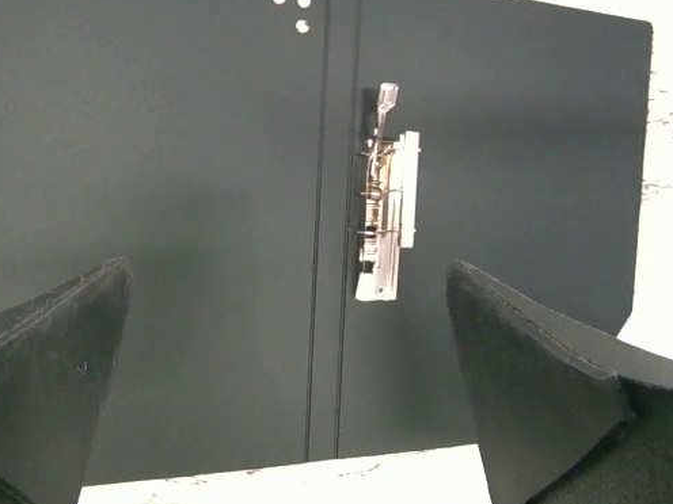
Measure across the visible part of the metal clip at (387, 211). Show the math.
Real span ≈ 13.3 cm
Edges: (382, 299), (396, 86)
Span in the image = √((396 - 382)² + (299 - 86)²) = 213 px
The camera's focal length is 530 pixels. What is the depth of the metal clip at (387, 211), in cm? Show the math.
Depth = focal length · real span / span in the image = 530 · 13.3 / 213 = 33.1 cm
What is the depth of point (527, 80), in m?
0.36
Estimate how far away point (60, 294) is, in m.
0.11
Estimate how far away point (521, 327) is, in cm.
9.6
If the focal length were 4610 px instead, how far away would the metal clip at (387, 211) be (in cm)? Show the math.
Depth = focal length · real span / span in the image = 4610 · 13.3 / 213 = 287.9 cm
